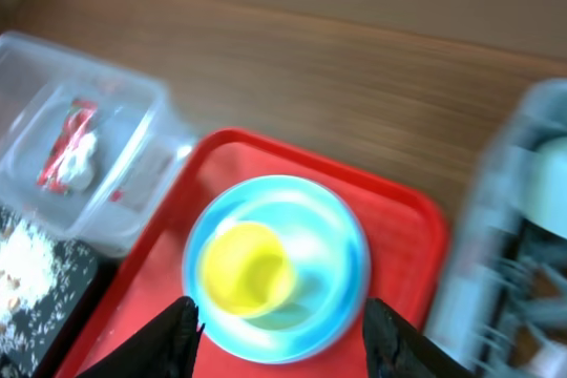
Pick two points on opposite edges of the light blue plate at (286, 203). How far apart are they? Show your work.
Physical span ≈ 18.8 cm
Edge pixels: (236, 186), (319, 351)
Span in pixels = √((319 − 236)² + (351 − 186)²) = 185 px
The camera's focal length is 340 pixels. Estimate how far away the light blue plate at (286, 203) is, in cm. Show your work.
Distance = focal length × physical span / span in pixels = 340 × 18.8 / 185 = 34.6 cm
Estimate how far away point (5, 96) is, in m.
0.494
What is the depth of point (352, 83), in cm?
42.8
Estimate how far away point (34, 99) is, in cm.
53.3
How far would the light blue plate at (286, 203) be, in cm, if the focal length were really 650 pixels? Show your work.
Distance = focal length × physical span / span in pixels = 650 × 18.8 / 185 = 66.1 cm
